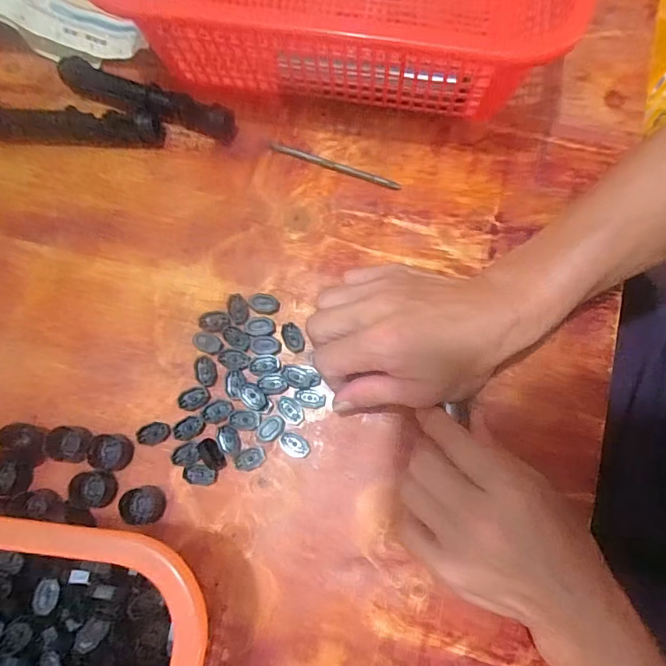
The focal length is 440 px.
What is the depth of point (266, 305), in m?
0.331
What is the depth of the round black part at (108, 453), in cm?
31.2
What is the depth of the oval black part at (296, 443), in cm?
31.3
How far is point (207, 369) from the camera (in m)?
0.320
